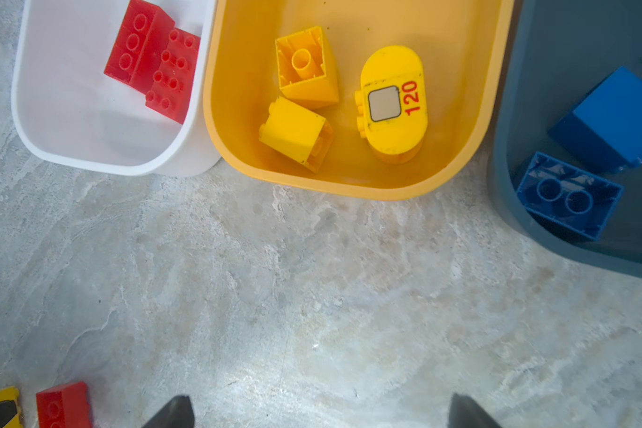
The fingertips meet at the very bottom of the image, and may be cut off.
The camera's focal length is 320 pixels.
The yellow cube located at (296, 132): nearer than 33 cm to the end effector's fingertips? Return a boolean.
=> True
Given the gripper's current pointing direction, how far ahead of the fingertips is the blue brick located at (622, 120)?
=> 11.0 cm.
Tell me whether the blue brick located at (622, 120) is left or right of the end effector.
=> It's right for the blue brick located at (622, 120).
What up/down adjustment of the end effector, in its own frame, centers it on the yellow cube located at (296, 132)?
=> The gripper should go 4.9 cm up.
